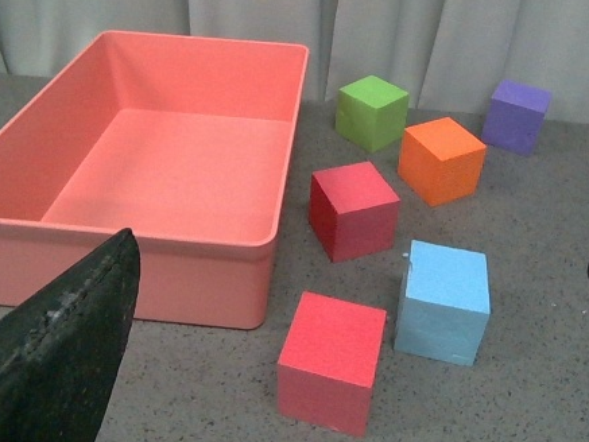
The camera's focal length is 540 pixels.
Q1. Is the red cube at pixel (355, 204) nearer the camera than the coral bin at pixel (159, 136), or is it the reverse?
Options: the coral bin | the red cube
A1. the red cube

